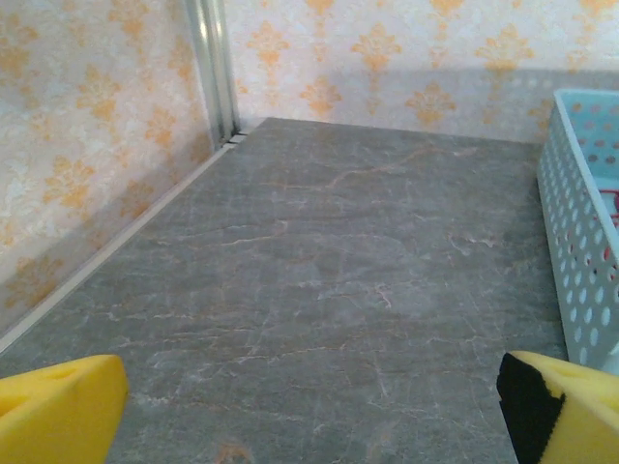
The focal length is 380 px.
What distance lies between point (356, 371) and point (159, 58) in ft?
1.347

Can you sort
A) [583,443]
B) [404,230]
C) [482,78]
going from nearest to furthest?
1. [583,443]
2. [404,230]
3. [482,78]

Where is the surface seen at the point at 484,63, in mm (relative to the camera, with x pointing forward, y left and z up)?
(429, -204, 193)

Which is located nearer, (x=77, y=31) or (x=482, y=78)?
(x=77, y=31)

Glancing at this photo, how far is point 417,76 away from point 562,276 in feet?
1.004

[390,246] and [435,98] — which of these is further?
[435,98]

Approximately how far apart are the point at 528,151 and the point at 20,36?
0.507m

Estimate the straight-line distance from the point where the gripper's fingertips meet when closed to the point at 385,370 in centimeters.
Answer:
14.6

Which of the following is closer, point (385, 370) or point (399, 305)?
point (385, 370)

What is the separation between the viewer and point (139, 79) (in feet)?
1.376

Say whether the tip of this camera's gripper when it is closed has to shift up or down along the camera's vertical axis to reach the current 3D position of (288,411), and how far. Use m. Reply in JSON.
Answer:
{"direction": "down", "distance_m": 0.063}

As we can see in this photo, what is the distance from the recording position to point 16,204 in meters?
0.317

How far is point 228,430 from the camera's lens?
20.1cm

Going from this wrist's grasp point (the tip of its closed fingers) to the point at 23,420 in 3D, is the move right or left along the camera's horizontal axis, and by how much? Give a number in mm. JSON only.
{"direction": "left", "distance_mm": 49}

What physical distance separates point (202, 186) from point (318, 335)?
0.230 m

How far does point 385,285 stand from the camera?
0.915 ft

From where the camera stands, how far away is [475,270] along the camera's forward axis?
11.29 inches

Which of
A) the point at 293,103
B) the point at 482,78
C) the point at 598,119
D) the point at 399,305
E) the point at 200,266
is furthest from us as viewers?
the point at 293,103

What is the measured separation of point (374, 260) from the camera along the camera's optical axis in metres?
0.301

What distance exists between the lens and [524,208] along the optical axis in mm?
348

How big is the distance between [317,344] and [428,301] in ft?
0.280

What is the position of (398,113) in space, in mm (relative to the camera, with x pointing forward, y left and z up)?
(493, -122, 155)

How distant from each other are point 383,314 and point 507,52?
0.345 metres

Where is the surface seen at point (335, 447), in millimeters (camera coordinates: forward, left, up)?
(192, -15, -109)

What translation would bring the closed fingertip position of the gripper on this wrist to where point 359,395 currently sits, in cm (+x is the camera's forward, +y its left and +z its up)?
(11.9, -2.9, -5.7)

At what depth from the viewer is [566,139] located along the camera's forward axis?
28.0cm

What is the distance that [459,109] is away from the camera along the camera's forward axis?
465mm
